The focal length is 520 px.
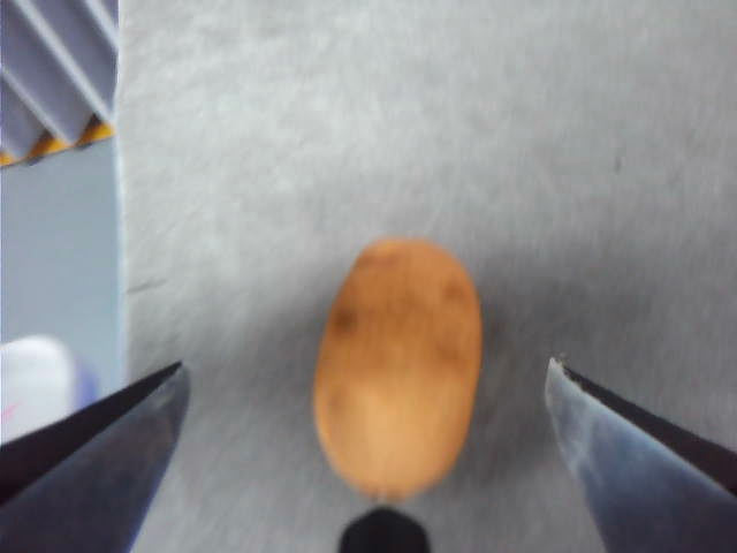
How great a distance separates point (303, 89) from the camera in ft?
1.033

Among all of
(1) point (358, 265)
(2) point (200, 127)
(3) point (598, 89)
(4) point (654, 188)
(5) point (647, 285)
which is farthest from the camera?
(2) point (200, 127)

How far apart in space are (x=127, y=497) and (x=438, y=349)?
9.6cm

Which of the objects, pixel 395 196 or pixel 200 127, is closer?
pixel 395 196

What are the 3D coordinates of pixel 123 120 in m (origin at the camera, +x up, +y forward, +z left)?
(0.095, 0.321, 0.156)

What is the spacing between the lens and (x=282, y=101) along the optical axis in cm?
31.2

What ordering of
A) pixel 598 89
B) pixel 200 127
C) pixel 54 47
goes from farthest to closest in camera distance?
1. pixel 54 47
2. pixel 200 127
3. pixel 598 89

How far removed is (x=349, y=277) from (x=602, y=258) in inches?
4.76

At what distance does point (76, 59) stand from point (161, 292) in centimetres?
120.4

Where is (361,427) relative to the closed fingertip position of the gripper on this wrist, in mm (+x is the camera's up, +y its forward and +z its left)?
(-22, 27, 5)

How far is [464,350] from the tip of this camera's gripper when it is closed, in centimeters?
4.6

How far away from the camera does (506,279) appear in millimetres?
239

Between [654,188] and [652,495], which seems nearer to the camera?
[652,495]

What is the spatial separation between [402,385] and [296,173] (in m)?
0.162

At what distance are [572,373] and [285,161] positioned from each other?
0.211 m

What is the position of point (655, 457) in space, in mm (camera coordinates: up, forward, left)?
(-33, 93, -50)

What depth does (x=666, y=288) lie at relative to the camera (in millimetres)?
227

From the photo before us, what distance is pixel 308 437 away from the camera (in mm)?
217

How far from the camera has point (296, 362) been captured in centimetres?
23.3

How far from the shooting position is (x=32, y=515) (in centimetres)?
7.6

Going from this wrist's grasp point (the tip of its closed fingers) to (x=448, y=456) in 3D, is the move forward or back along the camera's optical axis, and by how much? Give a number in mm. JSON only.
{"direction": "forward", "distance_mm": 31}

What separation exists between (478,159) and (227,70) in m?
0.173

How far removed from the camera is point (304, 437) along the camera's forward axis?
0.712ft

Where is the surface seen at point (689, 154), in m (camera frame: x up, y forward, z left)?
(0.059, 0.258, -0.154)

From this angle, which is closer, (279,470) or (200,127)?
(279,470)

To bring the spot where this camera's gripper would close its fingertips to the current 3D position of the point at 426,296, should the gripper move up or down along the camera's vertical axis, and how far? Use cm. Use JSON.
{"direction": "up", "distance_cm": 1.9}

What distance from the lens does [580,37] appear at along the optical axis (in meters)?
0.306
